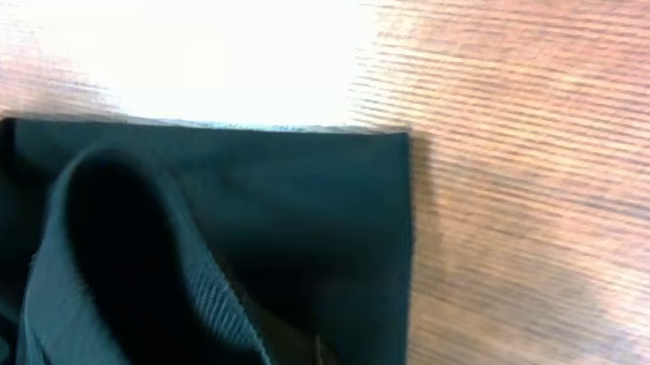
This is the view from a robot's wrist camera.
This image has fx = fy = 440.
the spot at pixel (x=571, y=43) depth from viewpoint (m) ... 0.114
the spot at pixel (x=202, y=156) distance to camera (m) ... 0.154
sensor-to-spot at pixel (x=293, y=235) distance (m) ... 0.142
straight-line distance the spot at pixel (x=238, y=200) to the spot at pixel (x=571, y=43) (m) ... 0.107
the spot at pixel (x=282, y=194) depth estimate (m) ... 0.143
